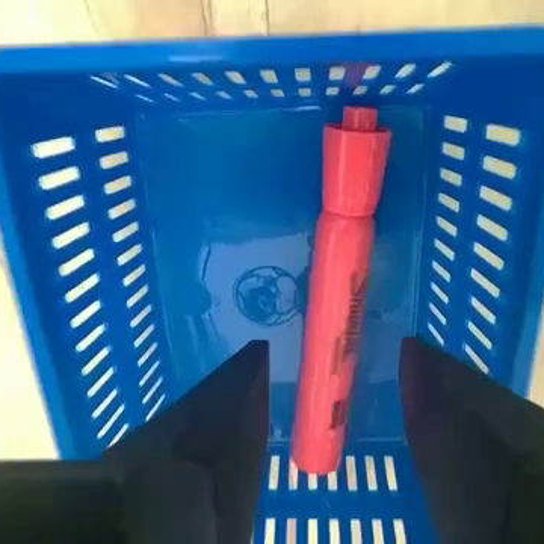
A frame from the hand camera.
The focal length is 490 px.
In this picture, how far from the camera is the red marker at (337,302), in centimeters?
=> Around 14 cm.
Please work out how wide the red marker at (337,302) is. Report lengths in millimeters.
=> Something like 17 mm.
